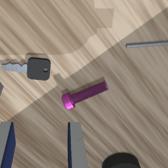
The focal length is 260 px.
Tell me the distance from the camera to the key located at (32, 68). The camera is 228 millimetres from the key located at (32, 68).
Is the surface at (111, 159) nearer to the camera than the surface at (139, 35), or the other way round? The surface at (139, 35) is closer to the camera.
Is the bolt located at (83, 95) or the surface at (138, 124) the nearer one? I'd say the bolt located at (83, 95).
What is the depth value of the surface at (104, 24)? Estimated at 217 millimetres.
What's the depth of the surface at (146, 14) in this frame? Looks like 216 millimetres.
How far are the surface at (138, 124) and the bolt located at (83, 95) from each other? 74 millimetres or so.
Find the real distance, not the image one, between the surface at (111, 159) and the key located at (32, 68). About 135 millimetres.
